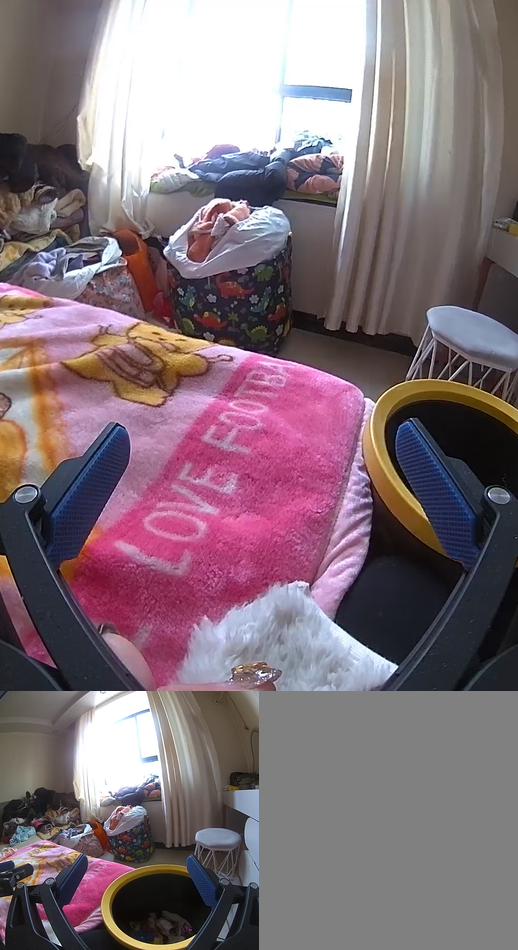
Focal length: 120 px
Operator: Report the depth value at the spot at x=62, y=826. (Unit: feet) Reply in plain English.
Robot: The depth is 5.6 ft.
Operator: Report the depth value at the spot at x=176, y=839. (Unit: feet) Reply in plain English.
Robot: The depth is 4.2 ft.
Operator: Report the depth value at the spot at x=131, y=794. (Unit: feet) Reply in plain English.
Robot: The depth is 5.2 ft.
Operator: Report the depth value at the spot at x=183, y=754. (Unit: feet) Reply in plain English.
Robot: The depth is 3.6 ft.
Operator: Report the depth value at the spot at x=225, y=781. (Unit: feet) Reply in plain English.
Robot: The depth is 3.2 ft.
